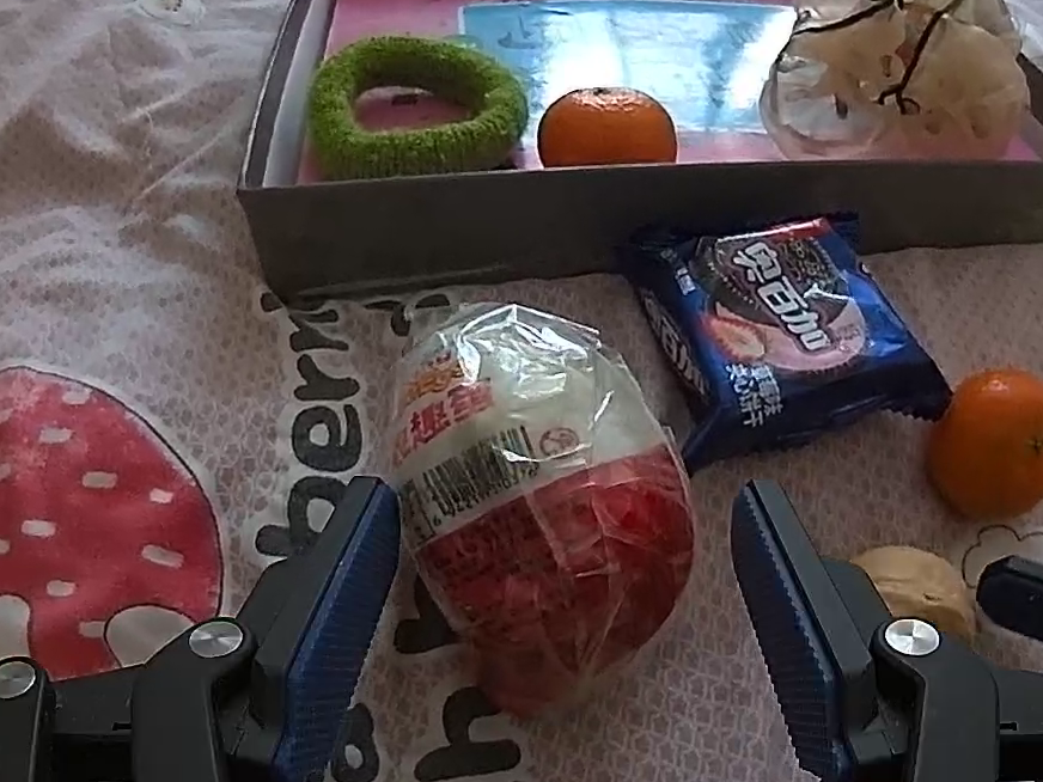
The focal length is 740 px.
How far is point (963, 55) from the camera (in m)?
0.198
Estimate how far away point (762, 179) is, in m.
0.194
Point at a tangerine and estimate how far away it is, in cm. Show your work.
Location: (593, 127)
Endpoints: (539, 129), (673, 123)
Size in pixels = sqrt((673 - 539)^2 + (129 - 123)^2) = 134 px
Physical size: about 3.8 cm
Distance = focal length * physical size / size in pixels = 740 * 3.8 / 134 = 21.0 cm
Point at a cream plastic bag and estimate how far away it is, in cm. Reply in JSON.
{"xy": [898, 56], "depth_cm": 20.5}
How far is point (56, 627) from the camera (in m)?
0.117
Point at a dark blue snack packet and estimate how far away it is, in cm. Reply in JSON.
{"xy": [779, 337], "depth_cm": 16.5}
